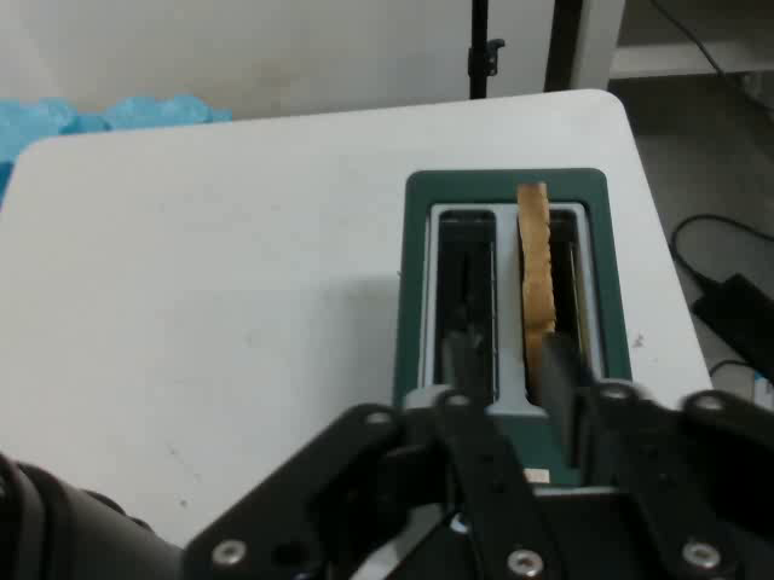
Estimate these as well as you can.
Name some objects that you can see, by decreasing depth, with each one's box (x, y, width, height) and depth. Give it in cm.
- black power adapter: [692, 274, 82, 109], 122.2 cm
- black metal pole: [468, 0, 22, 99], 92.2 cm

